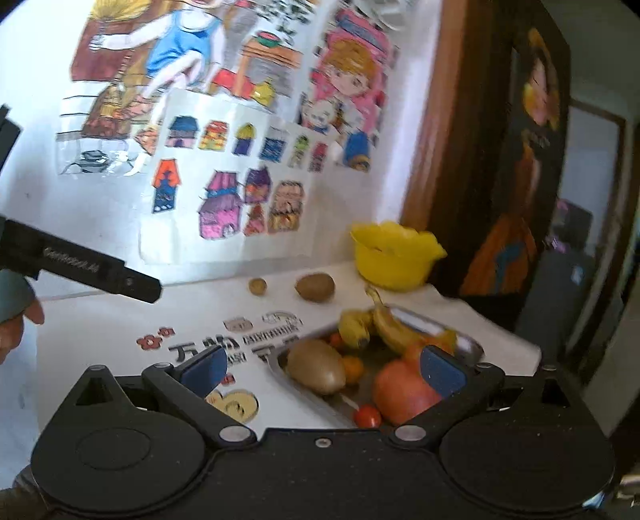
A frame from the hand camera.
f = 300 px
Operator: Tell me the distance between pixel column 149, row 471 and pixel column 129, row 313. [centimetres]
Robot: around 37.7 centimetres
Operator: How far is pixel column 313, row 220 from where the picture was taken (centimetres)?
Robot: around 62.1 centimetres
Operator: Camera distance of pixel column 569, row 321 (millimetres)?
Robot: around 1440 millimetres
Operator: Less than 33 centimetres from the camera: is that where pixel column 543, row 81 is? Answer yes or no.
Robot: no
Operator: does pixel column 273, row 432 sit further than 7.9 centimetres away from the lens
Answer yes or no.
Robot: no
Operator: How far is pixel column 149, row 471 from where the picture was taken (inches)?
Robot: around 1.5 inches
